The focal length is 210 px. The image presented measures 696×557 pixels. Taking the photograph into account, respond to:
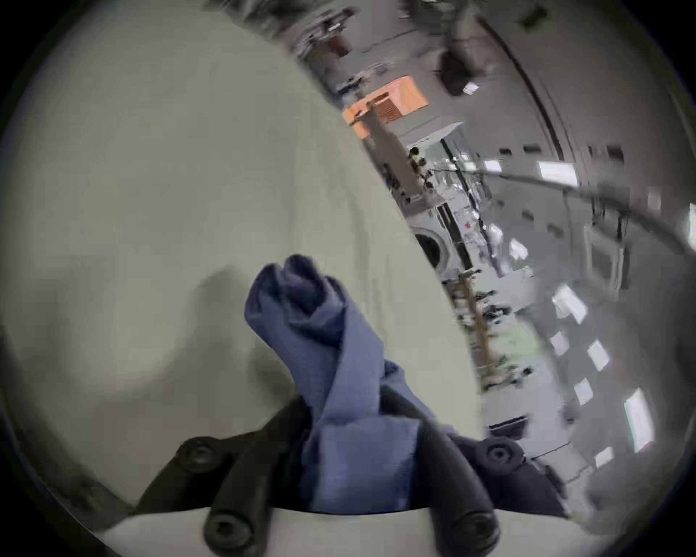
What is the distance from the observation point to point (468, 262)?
4.696 ft

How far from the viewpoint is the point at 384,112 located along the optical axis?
462.3cm

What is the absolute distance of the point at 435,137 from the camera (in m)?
5.102

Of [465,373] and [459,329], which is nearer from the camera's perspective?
[465,373]

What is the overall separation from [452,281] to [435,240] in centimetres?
41.2

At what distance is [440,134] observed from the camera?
16.252ft

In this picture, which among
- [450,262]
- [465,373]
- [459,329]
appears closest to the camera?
[465,373]

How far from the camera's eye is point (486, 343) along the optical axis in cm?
171.2

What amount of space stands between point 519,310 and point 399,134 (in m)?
6.804

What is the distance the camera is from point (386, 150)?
1.301 meters

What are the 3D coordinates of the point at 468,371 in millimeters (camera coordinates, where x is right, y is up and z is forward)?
(606, -466, 858)

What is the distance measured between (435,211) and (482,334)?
1.271m

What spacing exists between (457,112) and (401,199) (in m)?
5.410

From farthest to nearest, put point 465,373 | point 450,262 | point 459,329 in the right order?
point 450,262, point 459,329, point 465,373

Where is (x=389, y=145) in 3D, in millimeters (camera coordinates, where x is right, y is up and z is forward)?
(292, 938, 1238)

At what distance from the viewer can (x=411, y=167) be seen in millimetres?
1273

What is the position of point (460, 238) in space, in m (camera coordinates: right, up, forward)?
(0.820, 0.301, 1.355)

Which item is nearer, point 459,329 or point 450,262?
point 459,329

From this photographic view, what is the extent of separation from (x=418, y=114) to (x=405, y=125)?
54.1 centimetres

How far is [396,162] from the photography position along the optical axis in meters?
1.323

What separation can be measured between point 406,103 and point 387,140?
522.9 centimetres

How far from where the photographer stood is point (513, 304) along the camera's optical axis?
538.7 cm
